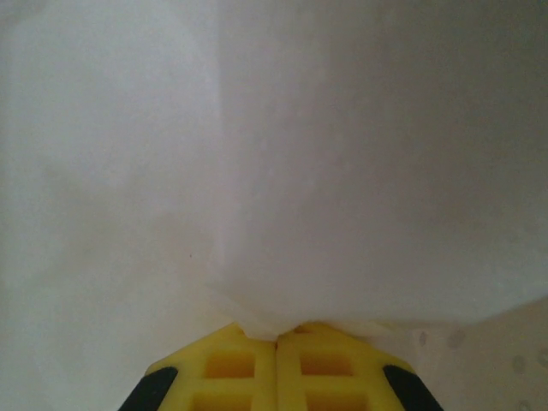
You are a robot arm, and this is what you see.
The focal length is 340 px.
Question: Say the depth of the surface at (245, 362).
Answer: 71 mm

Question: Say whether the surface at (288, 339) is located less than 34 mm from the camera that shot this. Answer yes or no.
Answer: no

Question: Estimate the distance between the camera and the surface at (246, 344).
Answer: 72 mm

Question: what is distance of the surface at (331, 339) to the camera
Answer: 74 mm

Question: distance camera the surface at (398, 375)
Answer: 60 mm

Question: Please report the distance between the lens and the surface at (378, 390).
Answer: 56 mm

